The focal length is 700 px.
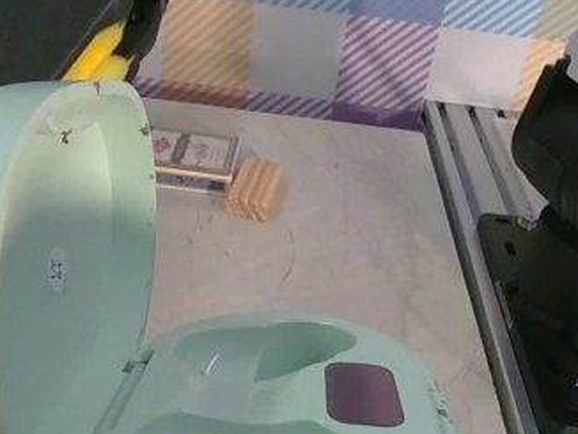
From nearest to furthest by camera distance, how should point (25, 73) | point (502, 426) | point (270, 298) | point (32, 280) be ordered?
point (32, 280) → point (25, 73) → point (502, 426) → point (270, 298)

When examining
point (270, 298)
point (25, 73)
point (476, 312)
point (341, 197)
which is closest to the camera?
point (25, 73)

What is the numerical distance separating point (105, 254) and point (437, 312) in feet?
1.168

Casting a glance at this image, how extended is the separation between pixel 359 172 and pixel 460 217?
0.089 meters

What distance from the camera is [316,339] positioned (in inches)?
3.83

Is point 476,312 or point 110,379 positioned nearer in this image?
point 110,379

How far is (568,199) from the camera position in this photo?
352 millimetres

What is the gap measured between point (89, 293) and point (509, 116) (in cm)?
66.6

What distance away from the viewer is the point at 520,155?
0.388m

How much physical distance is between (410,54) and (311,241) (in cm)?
29.0

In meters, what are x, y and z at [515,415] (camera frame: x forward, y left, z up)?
(0.364, -0.118, -0.104)

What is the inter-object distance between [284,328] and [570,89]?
12.11 inches

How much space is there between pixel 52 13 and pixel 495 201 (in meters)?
0.449

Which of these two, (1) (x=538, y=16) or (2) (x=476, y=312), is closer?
(2) (x=476, y=312)

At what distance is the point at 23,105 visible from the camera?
6.0 centimetres

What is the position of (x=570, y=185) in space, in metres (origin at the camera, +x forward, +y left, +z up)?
(0.349, -0.140, 0.016)

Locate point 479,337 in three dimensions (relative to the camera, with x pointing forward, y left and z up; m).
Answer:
(0.414, -0.113, -0.072)

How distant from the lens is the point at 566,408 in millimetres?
362

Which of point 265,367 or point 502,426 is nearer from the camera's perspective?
point 265,367

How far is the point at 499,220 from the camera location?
1.694 feet

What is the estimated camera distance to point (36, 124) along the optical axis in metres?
0.060

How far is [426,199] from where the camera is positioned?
1.775ft

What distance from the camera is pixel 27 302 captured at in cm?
7.3
